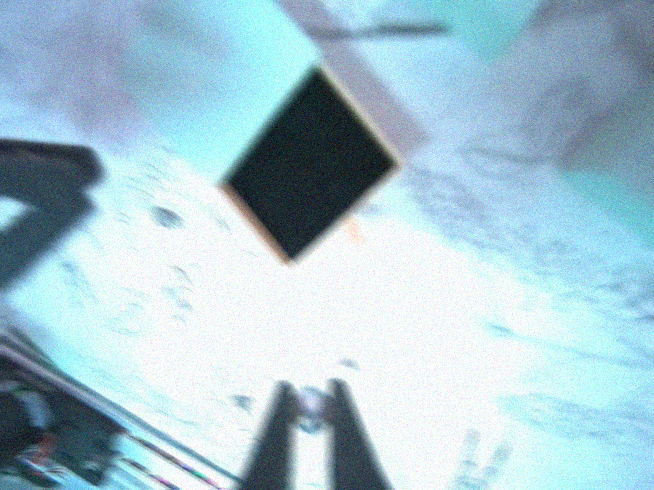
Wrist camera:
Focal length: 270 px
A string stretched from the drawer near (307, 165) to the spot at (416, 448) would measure 20.6 centimeters.
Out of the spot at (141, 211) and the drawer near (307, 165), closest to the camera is the drawer near (307, 165).
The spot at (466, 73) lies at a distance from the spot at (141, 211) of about 24.3 centimeters.
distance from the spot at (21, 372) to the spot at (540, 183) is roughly 47.0 centimeters
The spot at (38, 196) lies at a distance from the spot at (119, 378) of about 25.0 centimeters.
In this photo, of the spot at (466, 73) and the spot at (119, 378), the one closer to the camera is the spot at (466, 73).
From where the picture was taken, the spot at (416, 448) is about 21.1 centimeters away.
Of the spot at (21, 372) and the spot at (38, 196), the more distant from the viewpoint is the spot at (21, 372).
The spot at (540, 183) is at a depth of 16.5 centimeters.
